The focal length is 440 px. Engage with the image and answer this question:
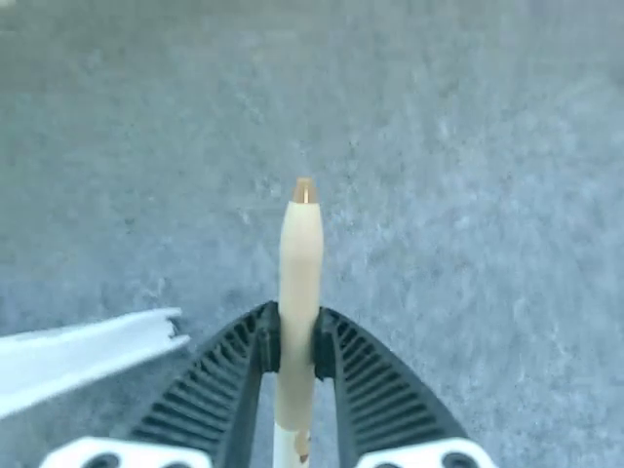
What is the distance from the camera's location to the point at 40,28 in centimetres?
34.3

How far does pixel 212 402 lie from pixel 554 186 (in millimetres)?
205

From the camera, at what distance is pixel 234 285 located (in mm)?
241

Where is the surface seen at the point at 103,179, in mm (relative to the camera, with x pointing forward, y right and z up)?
(283, -141, 35)

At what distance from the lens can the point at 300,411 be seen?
0.13 meters

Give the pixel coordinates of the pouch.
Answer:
(89,356)

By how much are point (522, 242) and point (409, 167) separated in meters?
0.07

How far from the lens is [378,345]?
10.9 centimetres

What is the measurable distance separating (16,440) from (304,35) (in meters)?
0.29

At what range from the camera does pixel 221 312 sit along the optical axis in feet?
0.78

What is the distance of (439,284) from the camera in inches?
8.73

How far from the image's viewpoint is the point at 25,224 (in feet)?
0.93

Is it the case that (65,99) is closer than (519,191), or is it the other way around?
(519,191)

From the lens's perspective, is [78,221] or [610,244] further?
[78,221]

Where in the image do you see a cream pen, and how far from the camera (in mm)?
(300, 245), 111 mm

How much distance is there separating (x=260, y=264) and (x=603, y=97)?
20.7cm

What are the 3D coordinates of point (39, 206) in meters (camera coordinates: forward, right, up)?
(0.287, -0.185, 0.018)

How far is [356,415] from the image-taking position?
88mm
